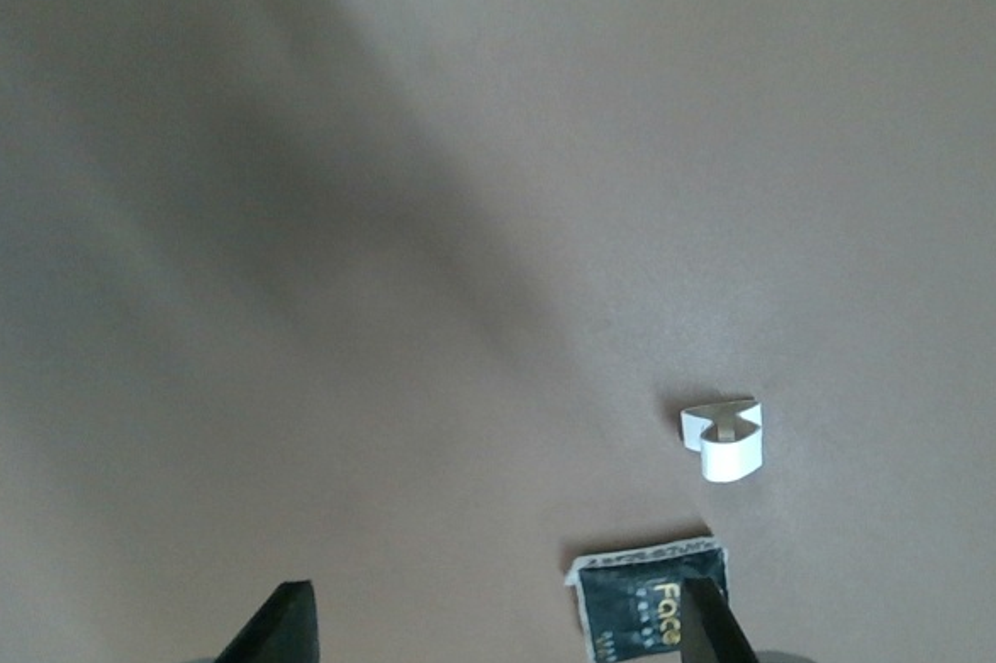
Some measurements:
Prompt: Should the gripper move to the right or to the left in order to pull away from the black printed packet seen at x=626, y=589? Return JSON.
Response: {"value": "left"}

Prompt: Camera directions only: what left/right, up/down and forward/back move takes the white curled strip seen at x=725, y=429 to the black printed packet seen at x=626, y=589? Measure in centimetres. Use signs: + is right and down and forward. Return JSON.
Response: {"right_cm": -4.2, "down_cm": 8.1, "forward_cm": 2.3}

